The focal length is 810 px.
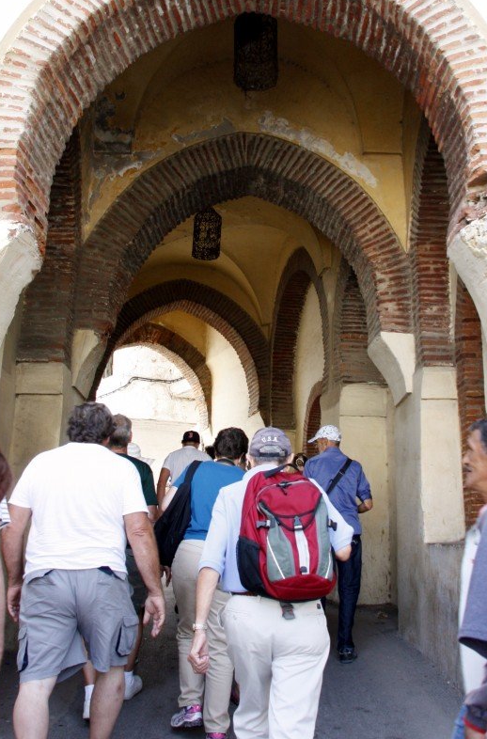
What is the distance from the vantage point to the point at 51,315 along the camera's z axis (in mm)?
6610

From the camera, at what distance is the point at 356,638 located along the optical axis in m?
6.48

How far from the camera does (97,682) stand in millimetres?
3256

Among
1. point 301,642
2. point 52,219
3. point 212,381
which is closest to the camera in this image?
point 301,642

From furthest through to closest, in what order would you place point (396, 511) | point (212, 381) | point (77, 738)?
point (212, 381) → point (396, 511) → point (77, 738)

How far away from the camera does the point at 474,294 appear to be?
180 inches

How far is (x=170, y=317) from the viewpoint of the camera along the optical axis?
1631 cm

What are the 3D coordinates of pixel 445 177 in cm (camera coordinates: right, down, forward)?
(160, -152, 632)

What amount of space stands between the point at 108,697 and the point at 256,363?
977 centimetres

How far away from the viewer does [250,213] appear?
10777 millimetres

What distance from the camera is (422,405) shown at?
6.35 m

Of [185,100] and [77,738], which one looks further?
[185,100]

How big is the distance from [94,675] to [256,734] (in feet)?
4.81

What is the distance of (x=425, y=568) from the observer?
19.8 feet

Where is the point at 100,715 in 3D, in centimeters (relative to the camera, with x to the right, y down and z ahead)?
(-56, 134, 323)

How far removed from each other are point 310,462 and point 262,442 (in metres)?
2.90

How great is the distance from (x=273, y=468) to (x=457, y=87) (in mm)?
2715

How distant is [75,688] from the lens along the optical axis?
4906mm

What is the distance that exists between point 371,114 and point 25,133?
358 centimetres

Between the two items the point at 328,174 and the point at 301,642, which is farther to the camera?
the point at 328,174

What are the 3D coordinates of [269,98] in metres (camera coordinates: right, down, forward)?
(0.23, -2.40, 7.07)

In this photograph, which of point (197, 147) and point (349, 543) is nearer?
point (349, 543)

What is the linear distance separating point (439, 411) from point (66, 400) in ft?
9.85
